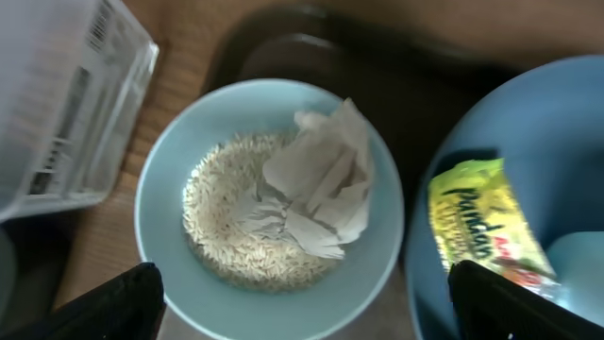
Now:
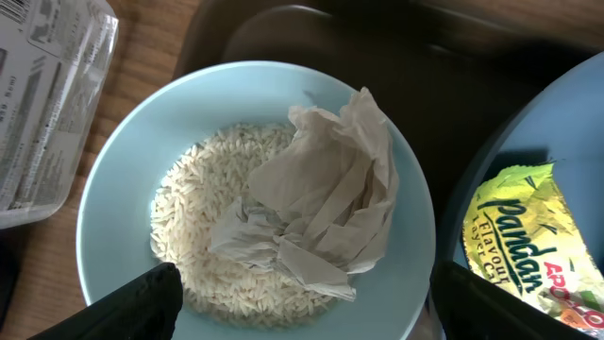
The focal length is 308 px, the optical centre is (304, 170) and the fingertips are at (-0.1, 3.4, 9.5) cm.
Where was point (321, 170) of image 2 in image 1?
[316, 160]
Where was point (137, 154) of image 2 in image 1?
[177, 150]
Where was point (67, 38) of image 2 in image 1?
[125, 62]
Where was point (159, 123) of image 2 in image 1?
[194, 127]
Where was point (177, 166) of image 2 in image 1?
[204, 161]
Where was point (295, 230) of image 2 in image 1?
[298, 205]
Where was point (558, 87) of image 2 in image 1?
[491, 99]
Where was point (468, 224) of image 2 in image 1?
[434, 207]
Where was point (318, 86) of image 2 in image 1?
[316, 97]
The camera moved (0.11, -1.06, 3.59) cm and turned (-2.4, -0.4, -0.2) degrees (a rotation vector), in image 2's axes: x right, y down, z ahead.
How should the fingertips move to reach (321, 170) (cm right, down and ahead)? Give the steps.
In image 1: (316, 160)
Lens distortion: small
Without the rotation = (316, 160) rotated by (2.4, 0.4, 0.2) degrees = (318, 147)
Parallax in y = 147 - 170 = -23 px
Pixels from centre = 147 - 170 = -23 px
Depth = (focal length * move down - pixels from centre * move ahead) / parallax = (308 * (-1.06) - (-23) * 3.59) / (-23) = (-326.48 - (-82.57)) / (-23) = -243.91 / (-23) = 10.6 cm
Right of the camera = (x - centre x) * depth / focal length = (321 - 304) * 10.6 / 308 = 0.6 cm
Down from the camera = (y - centre y) * depth / focal length = (170 - 170) * 10.6 / 308 = 0.0 cm
From the fingertips = (right, down, depth) - fingertips = (0.6, 0.0, 10.6) - (-0.1, 3.4, 9.5) = (0.7, -3.4, 1.1) cm
Would closing now pinch that exact spot? no
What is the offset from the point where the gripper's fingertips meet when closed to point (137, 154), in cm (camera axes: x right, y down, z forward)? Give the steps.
In image 1: (177, 150)
Lens distortion: small
Without the rotation = (177, 150) rotated by (2.4, 0.4, 0.2) degrees = (179, 137)
Parallax in x = 179 - 137 = 42 px
Pixels from centre = 179 - 304 = -125 px
Depth = (focal length * move right - pixels from centre * move ahead) / parallax = (308 * 0.11 - (-125) * 3.59) / 42 = (33.88 - (-448.75)) / 42 = 482.63 / 42 = 11.5 cm
Right of the camera = (x - centre x) * depth / focal length = (137 - 304) * 11.5 / 308 = -6.2 cm
Down from the camera = (y - centre y) * depth / focal length = (154 - 170) * 11.5 / 308 = -0.6 cm
From the fingertips = (right, down, depth) - fingertips = (-6.2, -0.6, 11.5) - (-0.1, 3.4, 9.5) = (-6.1, -4.0, 2.0) cm
Would closing now pinch that exact spot? no
